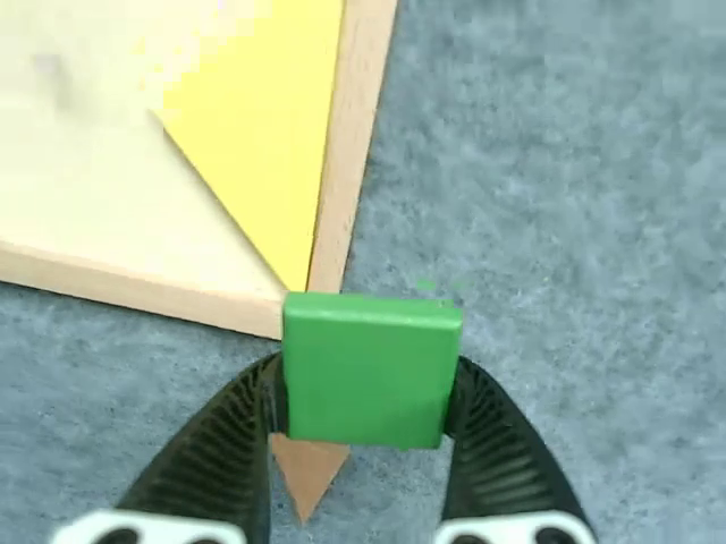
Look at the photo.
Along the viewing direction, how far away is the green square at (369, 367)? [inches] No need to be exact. Approximately 4 in.
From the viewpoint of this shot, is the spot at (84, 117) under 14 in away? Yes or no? Yes.
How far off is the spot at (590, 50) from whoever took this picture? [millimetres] Approximately 146 mm.
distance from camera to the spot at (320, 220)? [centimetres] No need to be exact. Approximately 15 cm.
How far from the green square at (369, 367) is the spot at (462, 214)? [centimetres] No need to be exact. Approximately 7 cm.
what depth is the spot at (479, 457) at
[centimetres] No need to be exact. Approximately 9 cm.
